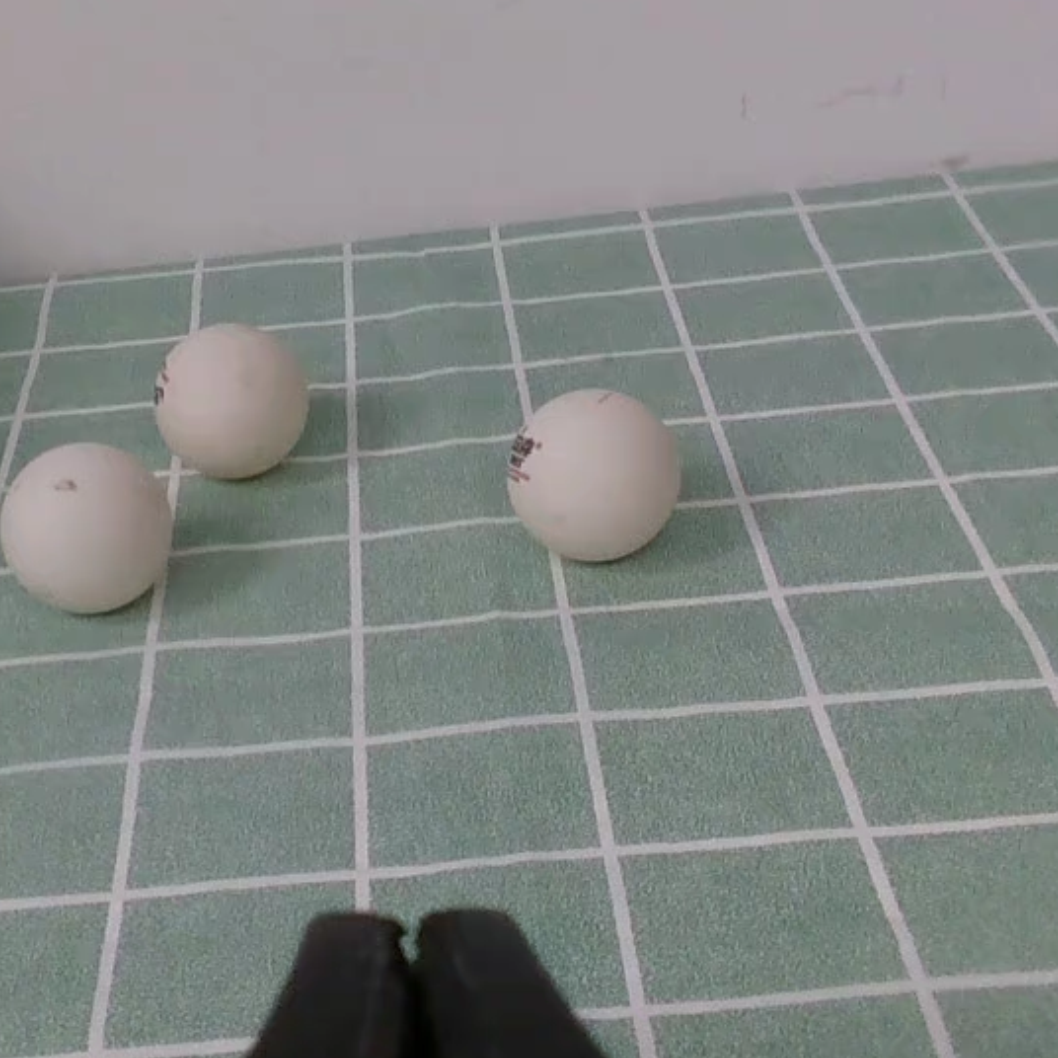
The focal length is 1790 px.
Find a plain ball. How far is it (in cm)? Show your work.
Location: (89, 514)
Opposite edges: (85, 443), (85, 612)
Span in pixels = 612 - 443 = 169 px
Real span ≈ 4.0 cm
Distance from the camera = focal length * real span / span in pixels = 1790 * 4.0 / 169 = 42.4 cm
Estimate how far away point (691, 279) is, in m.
0.54
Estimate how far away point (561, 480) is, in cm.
40.2
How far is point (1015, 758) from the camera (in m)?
0.35
